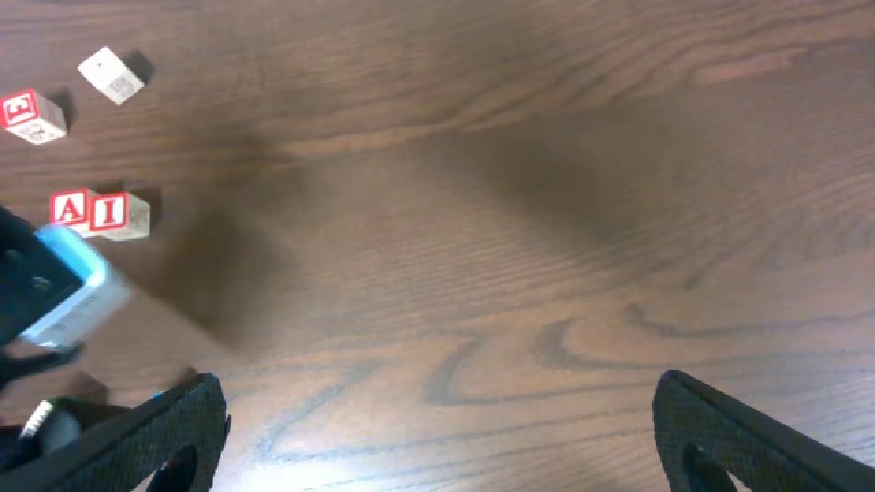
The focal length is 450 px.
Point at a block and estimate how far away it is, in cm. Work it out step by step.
Location: (104, 70)
Edges: (97, 89), (123, 63)
Size in the image = √((123 - 97)² + (89 - 63)²) = 37 px
Real size ≈ 3.2 cm
Depth = focal length × real size / size in the image = 450 × 3.2 / 37 = 38.9 cm
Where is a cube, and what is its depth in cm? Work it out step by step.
Location: (119, 211)
Edges: (120, 193), (120, 239)
Size in the image = 239 - 193 = 46 px
Real size ≈ 3.8 cm
Depth = focal length × real size / size in the image = 450 × 3.8 / 46 = 37.2 cm
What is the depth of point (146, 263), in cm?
37.1
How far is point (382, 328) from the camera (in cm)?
35.9
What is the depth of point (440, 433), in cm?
34.0
